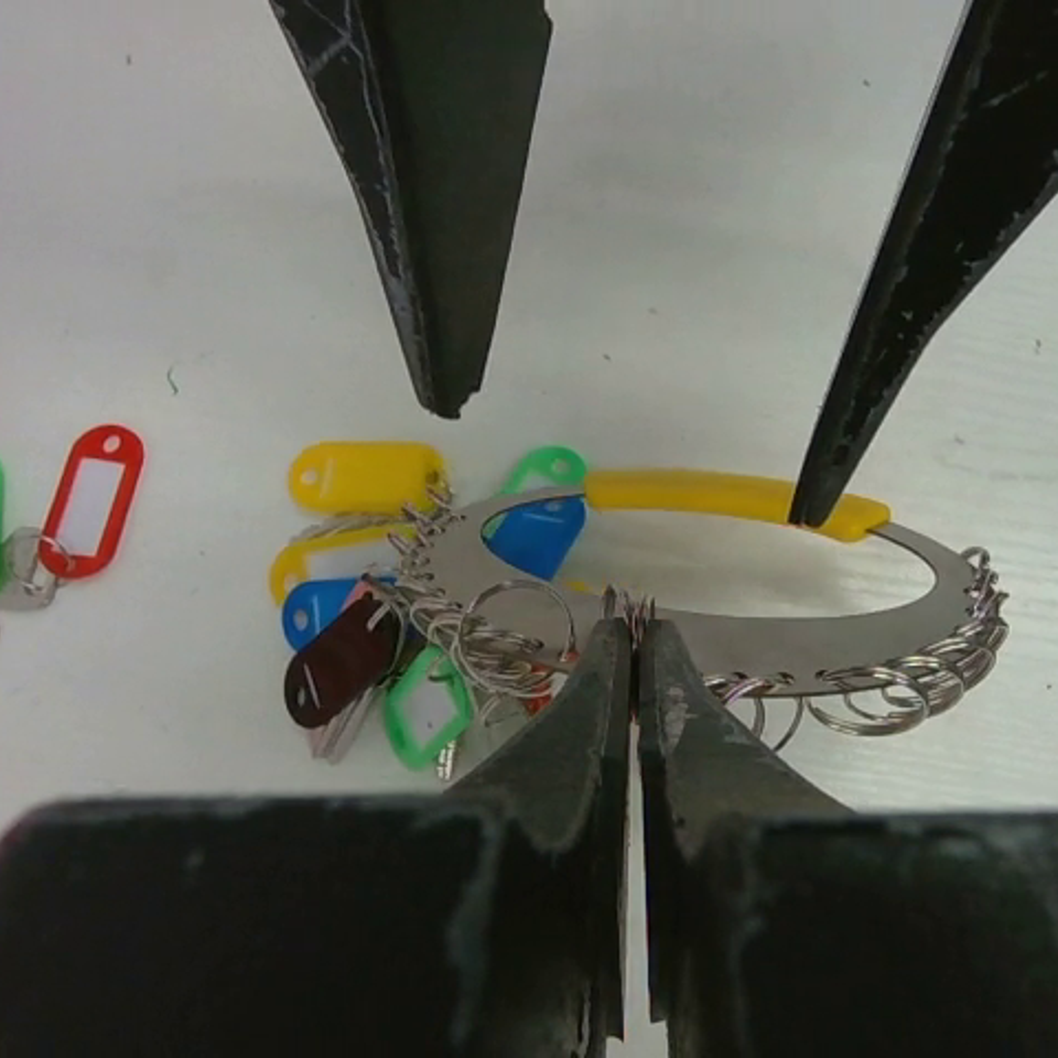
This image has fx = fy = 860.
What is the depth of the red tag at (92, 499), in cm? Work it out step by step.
Real size ≈ 4.8 cm
Opposite edges: (67, 577), (117, 427)
Apparent size = √((117 - 67)² + (577 - 427)²) = 158 px
Distance from the camera = focal length × real size / apparent size = 860 × 4.8 / 158 = 26.1 cm
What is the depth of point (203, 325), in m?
0.27
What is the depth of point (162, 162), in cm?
28.8
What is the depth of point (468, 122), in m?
0.11
